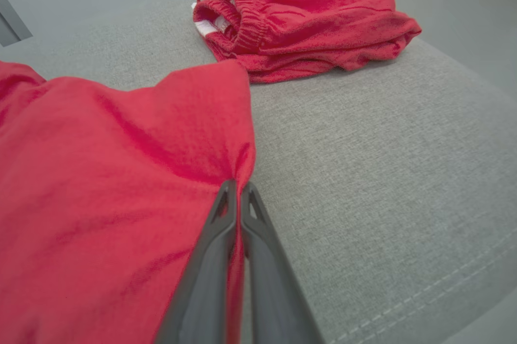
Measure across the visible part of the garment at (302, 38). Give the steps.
Actual span ≈ 17.0 cm
Opposite edges: (204, 38), (411, 38)
Apparent span = 411 - 204 = 207 px
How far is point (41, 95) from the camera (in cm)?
15.2
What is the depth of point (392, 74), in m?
0.182
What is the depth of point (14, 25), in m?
0.539
